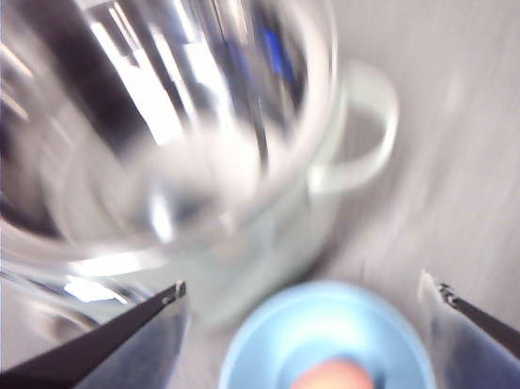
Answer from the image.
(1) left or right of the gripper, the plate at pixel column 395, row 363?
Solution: Right.
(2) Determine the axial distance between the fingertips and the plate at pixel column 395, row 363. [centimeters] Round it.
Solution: Approx. 10 cm.
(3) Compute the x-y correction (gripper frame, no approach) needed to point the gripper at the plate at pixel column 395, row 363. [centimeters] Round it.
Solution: 6 cm right / 12 cm down.
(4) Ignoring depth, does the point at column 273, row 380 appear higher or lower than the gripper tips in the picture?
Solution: Lower.
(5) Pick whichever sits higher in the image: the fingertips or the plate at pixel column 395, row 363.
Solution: The fingertips.
